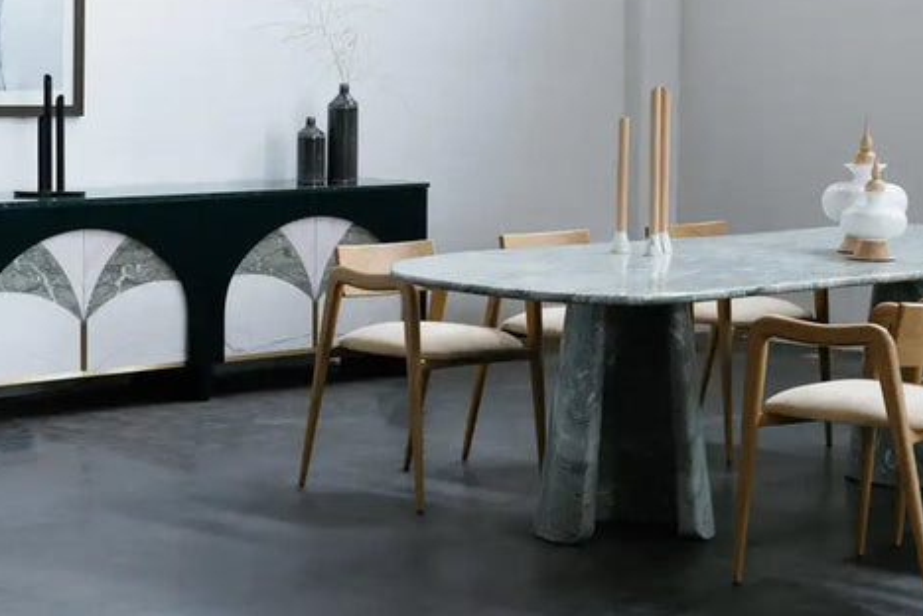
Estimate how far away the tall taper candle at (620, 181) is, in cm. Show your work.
Opposite edges: (624, 115), (620, 247)
True span ≈ 38.0 cm
Span in pixels = √((624 - 620)² + (247 - 115)²) = 132 px
Focal length ≈ 1970 px
Depth = focal length · true span / span in pixels = 1970 · 38.0 / 132 = 567.1 cm
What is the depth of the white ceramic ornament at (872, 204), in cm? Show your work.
Opposite edges: (894, 182), (854, 260)
True span ≈ 25.2 cm
Span in pixels = √((894 - 854)² + (260 - 182)²) = 88 px
Depth = focal length · true span / span in pixels = 1970 · 25.2 / 88 = 564.1 cm
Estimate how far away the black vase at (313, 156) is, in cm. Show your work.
Opposite edges: (311, 115), (311, 187)
True span ≈ 29.1 cm
Span in pixels = 187 - 115 = 72 px
Depth = focal length · true span / span in pixels = 1970 · 29.1 / 72 = 796.2 cm
